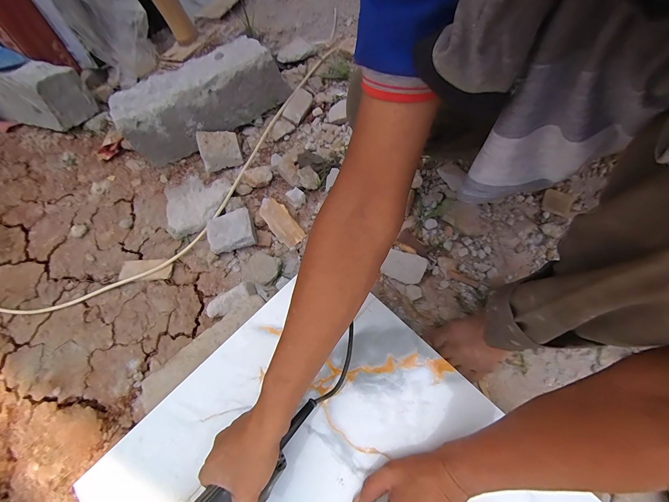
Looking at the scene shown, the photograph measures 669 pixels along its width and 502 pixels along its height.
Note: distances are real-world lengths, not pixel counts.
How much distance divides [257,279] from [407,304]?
1.053 feet

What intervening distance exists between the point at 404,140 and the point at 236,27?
110.8 centimetres

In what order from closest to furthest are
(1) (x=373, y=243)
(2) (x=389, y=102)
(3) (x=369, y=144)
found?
1. (2) (x=389, y=102)
2. (3) (x=369, y=144)
3. (1) (x=373, y=243)

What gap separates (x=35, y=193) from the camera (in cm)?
78.8

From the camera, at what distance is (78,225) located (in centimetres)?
72.9

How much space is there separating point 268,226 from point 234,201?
0.373ft

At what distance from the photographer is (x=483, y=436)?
1.063 ft

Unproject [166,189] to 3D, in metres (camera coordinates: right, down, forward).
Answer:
(-0.436, -0.159, 0.760)

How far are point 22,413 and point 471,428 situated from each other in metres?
0.785

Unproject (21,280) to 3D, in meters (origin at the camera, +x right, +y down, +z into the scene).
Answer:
(-0.714, 0.068, 0.667)

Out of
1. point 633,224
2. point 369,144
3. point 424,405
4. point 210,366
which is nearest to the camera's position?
point 633,224

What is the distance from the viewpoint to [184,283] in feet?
2.154

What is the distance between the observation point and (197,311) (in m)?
0.630

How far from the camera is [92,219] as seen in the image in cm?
74.5

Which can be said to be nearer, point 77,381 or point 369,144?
point 369,144

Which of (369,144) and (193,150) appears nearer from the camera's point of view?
(369,144)

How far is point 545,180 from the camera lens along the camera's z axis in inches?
10.68

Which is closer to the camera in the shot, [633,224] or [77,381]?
[633,224]

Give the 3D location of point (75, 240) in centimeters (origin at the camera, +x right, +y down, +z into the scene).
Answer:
(-63.1, -2.6, 71.3)

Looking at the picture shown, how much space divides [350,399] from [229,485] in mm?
179

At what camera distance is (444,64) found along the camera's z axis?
18.6 centimetres

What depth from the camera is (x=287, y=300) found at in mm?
488

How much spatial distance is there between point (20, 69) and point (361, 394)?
48.08 inches
